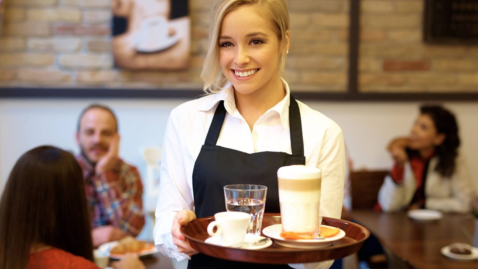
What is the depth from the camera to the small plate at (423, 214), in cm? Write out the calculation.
Edges: (407, 214), (443, 215)
Real size across the view ≈ 20.6 cm
Size in pixels = sqrt((443 - 407)^2 + (215 - 214)^2) = 36 px
Focal length ≈ 530 px
Distance = focal length * real size / size in pixels = 530 * 20.6 / 36 = 303.3 cm
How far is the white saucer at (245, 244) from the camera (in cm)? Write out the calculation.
Edges: (207, 238), (271, 244)
Real size across the view ≈ 14.1 cm
Size in pixels = sqrt((271 - 207)^2 + (244 - 238)^2) = 64 px
Distance = focal length * real size / size in pixels = 530 * 14.1 / 64 = 116.8 cm
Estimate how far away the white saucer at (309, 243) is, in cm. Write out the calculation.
Edges: (262, 233), (345, 235)
Real size across the view ≈ 17.5 cm
Size in pixels = sqrt((345 - 262)^2 + (235 - 233)^2) = 83 px
Distance = focal length * real size / size in pixels = 530 * 17.5 / 83 = 111.7 cm
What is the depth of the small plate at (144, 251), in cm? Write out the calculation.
Edges: (94, 252), (156, 248)
Real size across the view ≈ 25.8 cm
Size in pixels = sqrt((156 - 94)^2 + (252 - 248)^2) = 62 px
Distance = focal length * real size / size in pixels = 530 * 25.8 / 62 = 220.5 cm
